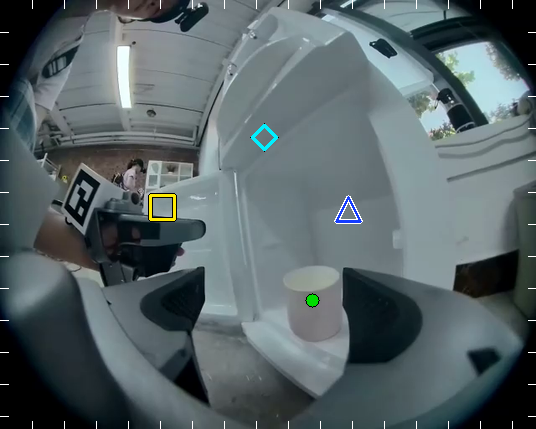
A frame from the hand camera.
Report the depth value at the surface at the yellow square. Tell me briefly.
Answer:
Roughly 0.30 m.
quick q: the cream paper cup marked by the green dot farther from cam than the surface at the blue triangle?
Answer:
no
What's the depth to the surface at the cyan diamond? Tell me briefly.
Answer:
0.17 m.
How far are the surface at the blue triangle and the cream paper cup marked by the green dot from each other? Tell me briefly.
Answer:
The distance is about 0.20 m.
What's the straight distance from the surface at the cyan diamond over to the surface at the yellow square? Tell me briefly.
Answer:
It's about 0.35 m.
